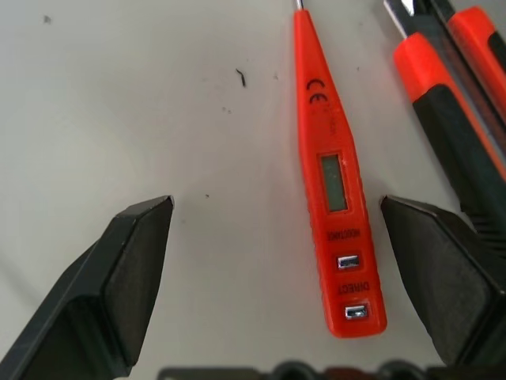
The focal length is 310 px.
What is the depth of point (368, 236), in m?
0.093
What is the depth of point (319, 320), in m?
0.097
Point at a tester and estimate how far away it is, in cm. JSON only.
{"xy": [332, 182], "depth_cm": 9.5}
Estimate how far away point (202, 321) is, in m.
0.096
